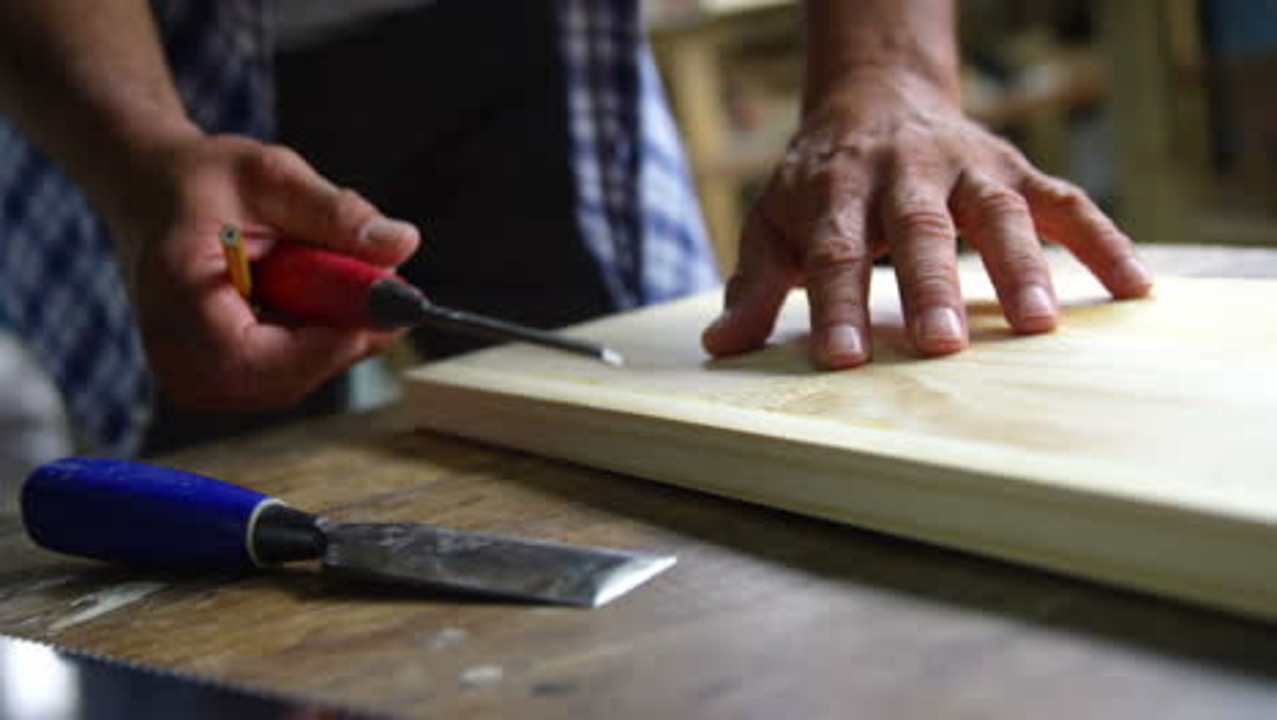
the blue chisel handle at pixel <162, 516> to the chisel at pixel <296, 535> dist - 5.1 centimeters
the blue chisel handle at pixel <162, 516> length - 11.5 centimeters
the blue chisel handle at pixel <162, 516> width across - 3.7 centimeters
